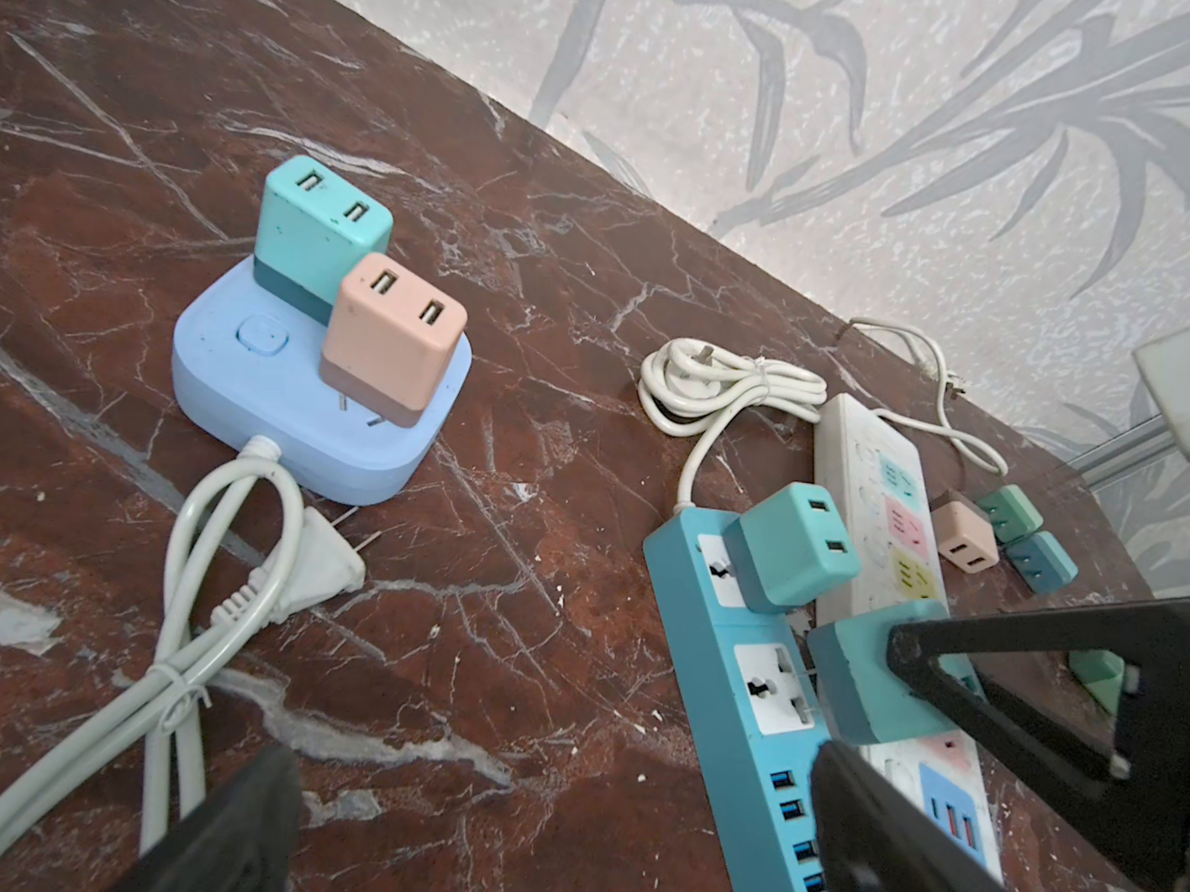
Quick check: the teal plug at x=789, y=546 wider than 1 inch?
=> Yes.
I'd like to know the distance between the white power strip at x=868, y=462 and the blue power strip at x=761, y=731. Answer in inches. Tell me briefly.
=> Approximately 9.3 inches.
which one is more distant the blue power strip at x=761, y=731 or the white power strip at x=868, y=462
Tell me briefly.
=> The farther one is the white power strip.
